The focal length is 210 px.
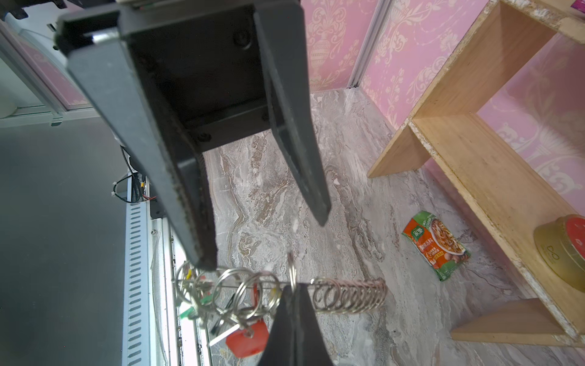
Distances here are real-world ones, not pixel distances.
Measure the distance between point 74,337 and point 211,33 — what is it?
0.519 m

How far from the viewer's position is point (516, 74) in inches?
18.10

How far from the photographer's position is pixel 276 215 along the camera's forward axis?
0.515 meters

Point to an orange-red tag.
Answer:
[244, 340]

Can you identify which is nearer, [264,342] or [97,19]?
[97,19]

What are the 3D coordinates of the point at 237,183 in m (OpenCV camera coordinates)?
(-0.150, 0.012, 0.546)

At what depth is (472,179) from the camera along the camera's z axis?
0.377 metres

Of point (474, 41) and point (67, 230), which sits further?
point (67, 230)

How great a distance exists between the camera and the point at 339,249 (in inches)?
19.37

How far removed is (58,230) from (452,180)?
78.5cm

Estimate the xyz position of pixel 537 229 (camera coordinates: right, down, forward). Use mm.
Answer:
(392, 77, 331)

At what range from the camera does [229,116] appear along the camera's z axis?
119 mm

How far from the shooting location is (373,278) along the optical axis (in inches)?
18.46

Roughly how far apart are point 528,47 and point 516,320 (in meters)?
0.460

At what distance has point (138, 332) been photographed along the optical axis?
35.8 centimetres

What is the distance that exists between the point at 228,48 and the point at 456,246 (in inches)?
26.08

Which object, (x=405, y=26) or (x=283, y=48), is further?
(x=405, y=26)

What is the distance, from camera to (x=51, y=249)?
0.402 meters
